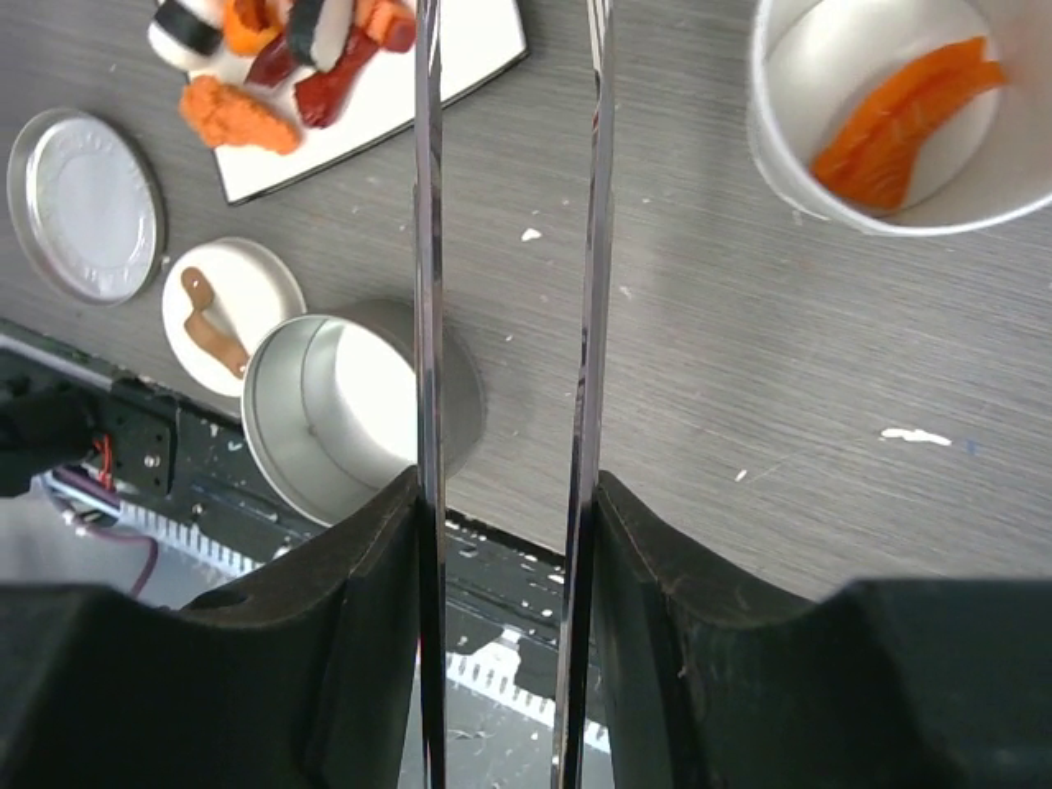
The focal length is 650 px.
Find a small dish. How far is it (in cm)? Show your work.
Pixel: (83, 206)
Edges: (30, 122), (136, 292)
Size in pixels = √((136 − 30)² + (292 − 122)²) = 200 px
Actual size ≈ 14.3 cm
Distance = focal length × actual size ÷ size in pixels = 650 × 14.3 ÷ 200 = 46.5 cm
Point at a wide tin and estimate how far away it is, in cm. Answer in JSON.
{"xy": [354, 428], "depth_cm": 45.0}
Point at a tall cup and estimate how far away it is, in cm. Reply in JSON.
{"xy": [773, 148], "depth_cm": 19.1}
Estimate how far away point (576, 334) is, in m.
0.381
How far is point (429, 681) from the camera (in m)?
0.117
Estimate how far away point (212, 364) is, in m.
0.443
